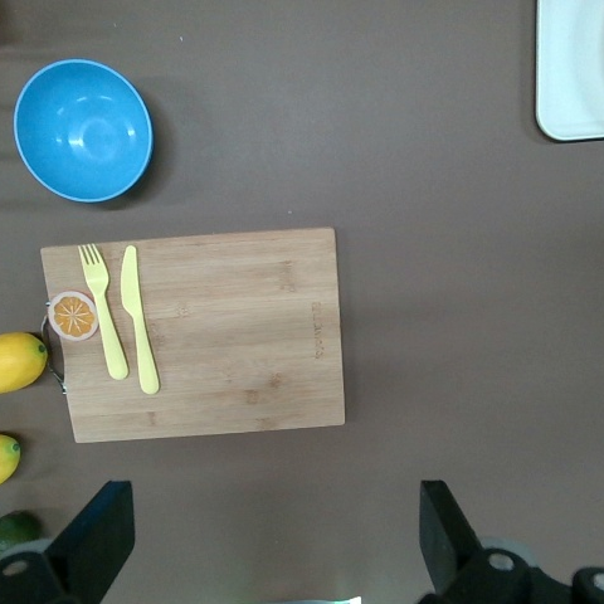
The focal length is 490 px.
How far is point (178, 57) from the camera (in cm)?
51.7
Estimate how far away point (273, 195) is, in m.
0.548
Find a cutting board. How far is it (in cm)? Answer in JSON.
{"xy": [242, 305], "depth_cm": 55.8}
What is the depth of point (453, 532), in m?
0.118
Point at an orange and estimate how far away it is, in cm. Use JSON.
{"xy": [71, 311], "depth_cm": 55.1}
